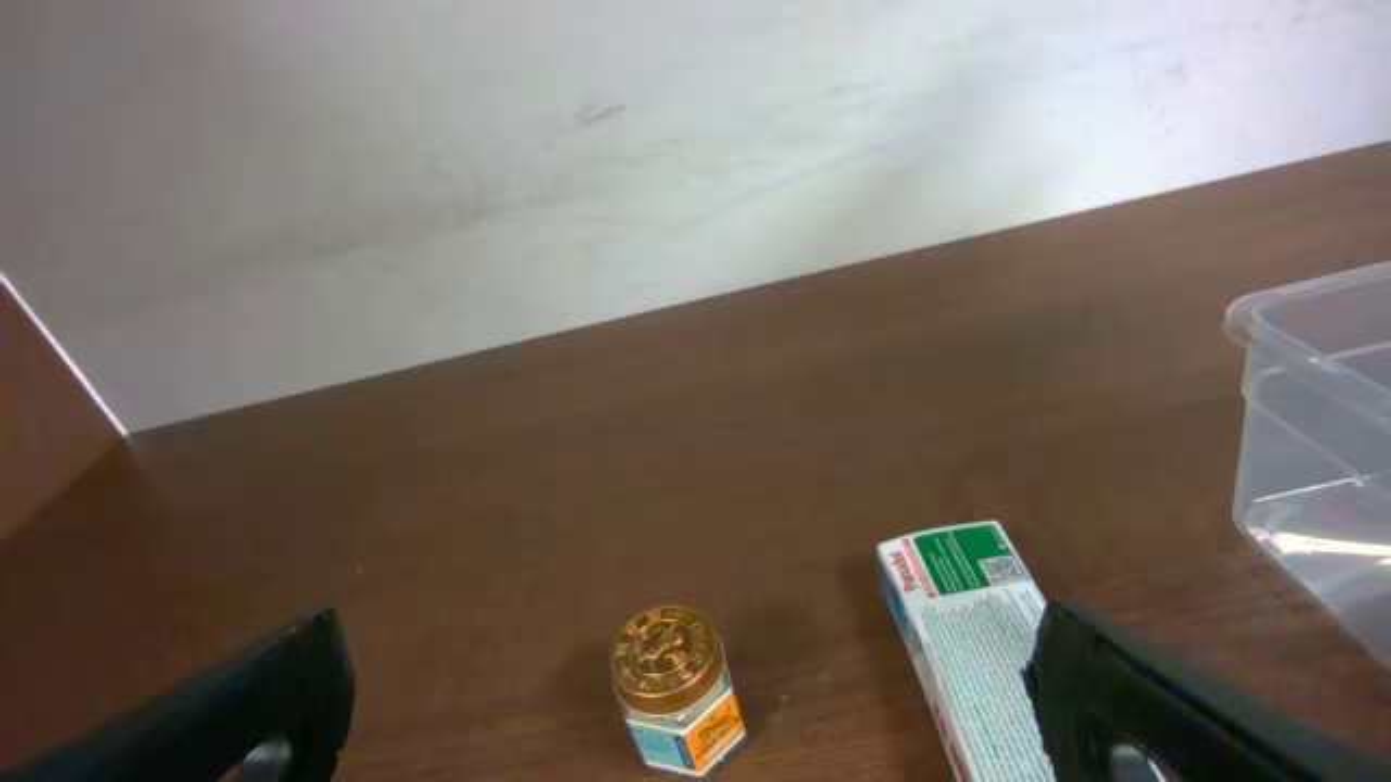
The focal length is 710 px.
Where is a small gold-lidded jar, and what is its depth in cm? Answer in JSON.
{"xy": [674, 687], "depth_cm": 23.3}
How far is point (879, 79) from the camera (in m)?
0.555
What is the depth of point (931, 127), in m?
0.575
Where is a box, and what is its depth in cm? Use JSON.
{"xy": [963, 596], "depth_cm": 26.3}
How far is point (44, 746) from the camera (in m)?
0.344
